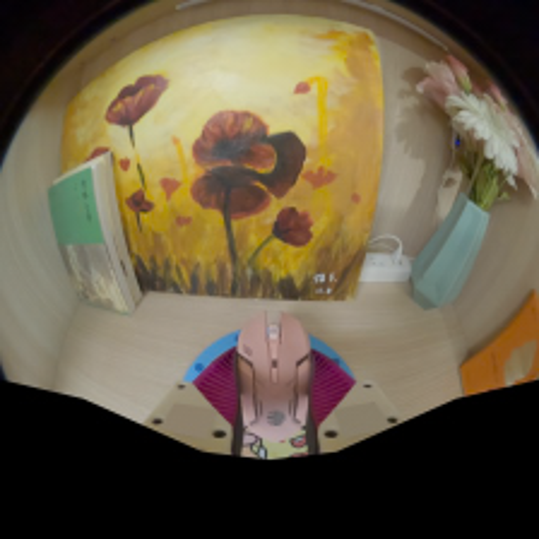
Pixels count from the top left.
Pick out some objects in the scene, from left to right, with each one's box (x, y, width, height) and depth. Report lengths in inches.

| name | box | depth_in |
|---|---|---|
| poppy flower painting | [63, 14, 320, 287] | 7.4 |
| white power strip | [361, 236, 50, 46] | 12.5 |

